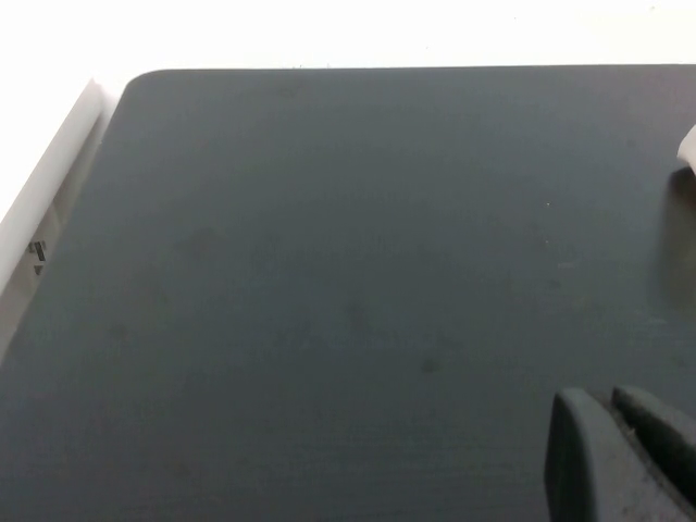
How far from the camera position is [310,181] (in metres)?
0.440

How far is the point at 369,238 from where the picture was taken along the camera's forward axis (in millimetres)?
392

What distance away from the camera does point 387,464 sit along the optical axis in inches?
10.89

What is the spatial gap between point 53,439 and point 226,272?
125 millimetres

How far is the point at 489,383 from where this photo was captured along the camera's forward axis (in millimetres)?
309

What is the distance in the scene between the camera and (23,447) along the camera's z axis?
285 millimetres

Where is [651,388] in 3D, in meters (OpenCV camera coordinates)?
(0.142, 0.055, 0.306)

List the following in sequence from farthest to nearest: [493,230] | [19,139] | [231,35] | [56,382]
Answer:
[231,35], [19,139], [493,230], [56,382]

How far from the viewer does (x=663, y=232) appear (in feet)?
1.297

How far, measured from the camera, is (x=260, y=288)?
35.9 cm

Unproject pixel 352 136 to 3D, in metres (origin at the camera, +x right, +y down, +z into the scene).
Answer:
(0.007, -0.099, 0.485)

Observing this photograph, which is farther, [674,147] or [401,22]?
[401,22]

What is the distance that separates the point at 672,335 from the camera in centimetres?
33.2

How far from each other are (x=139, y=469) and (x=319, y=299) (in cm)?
12.4

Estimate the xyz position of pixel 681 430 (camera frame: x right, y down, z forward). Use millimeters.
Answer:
(46, 22, 91)

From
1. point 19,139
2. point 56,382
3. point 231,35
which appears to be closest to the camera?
point 56,382

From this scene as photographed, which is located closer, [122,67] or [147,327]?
[147,327]

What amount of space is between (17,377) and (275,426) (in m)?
0.127

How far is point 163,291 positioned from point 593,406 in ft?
0.957

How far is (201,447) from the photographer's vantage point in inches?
11.16

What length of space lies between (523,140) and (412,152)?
8.3cm

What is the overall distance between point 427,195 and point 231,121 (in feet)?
0.567

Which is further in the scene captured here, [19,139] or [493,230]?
[19,139]
